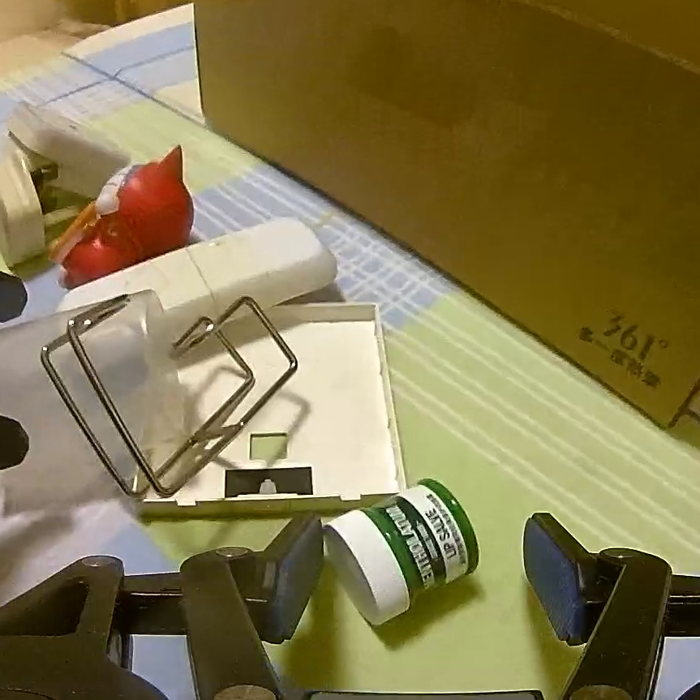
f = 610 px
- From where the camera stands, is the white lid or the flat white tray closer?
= white lid
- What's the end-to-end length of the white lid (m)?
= 0.029
